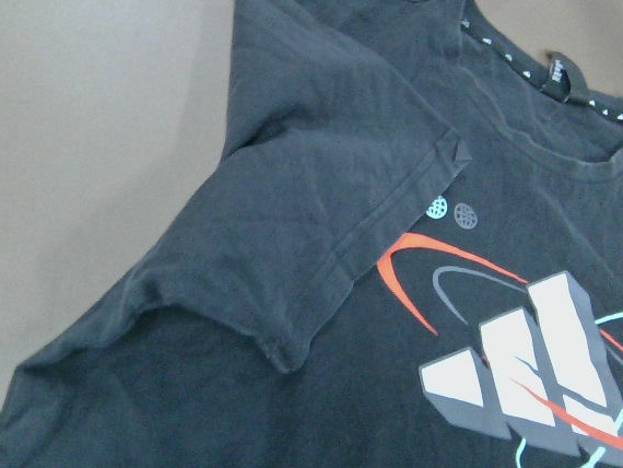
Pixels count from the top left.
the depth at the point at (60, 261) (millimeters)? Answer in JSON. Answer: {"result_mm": 243}
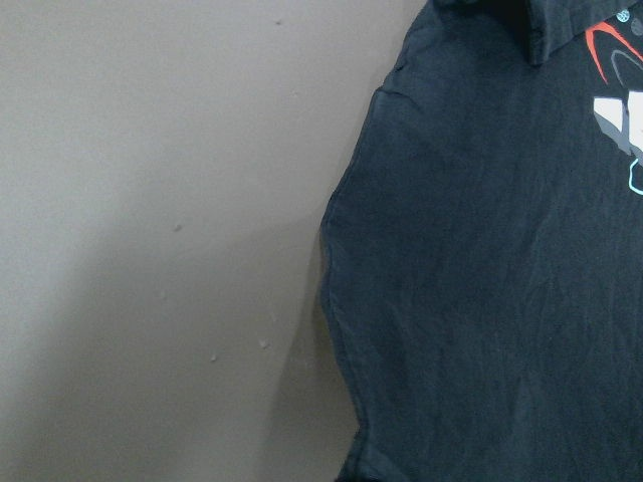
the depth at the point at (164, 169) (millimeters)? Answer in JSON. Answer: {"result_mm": 276}
